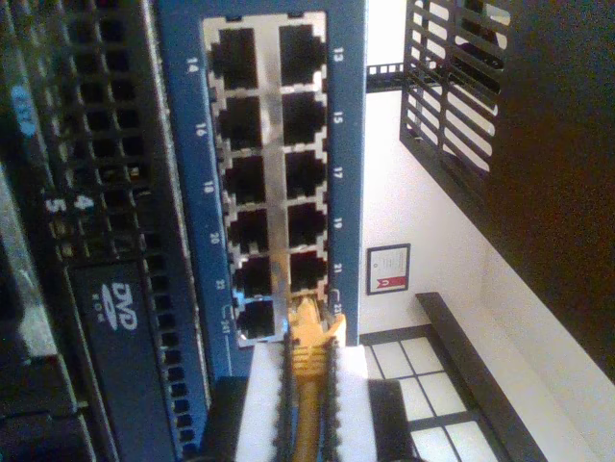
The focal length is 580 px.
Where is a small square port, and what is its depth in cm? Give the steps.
Pixel: (255, 321)
Opposite edges: (236, 320), (273, 320)
Span in the image = 273 - 236 = 37 px
Real span ≈ 1.0 cm
Distance from the camera = focal length × real span / span in the image = 580 × 1.0 / 37 = 15.7 cm
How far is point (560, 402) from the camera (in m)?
2.934
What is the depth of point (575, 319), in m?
0.321
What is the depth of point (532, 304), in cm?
311.0
